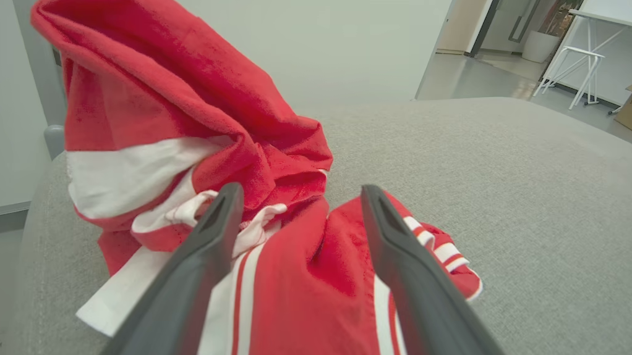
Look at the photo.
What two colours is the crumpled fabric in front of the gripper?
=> The fabric is red and white.
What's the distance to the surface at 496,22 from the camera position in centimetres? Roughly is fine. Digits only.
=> 353
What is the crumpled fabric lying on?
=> a grey speckled surface
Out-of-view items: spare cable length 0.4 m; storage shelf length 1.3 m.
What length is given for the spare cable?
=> The spare cable is listed as 0.4 m long.
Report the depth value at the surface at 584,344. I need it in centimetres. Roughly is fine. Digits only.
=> 23
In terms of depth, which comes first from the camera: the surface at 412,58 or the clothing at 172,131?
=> clothing at 172,131
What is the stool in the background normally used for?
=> sitting on
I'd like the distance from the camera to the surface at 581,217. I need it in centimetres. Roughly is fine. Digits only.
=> 37
